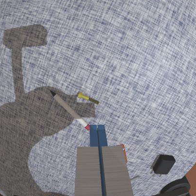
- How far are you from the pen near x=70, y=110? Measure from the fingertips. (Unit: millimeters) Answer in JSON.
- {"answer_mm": 109}
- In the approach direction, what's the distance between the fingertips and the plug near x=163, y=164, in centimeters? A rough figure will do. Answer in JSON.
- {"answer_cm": 3}
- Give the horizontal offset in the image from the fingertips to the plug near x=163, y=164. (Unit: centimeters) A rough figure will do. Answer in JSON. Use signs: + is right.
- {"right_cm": 15}
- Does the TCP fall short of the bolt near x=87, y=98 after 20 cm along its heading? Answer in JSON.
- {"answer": false}
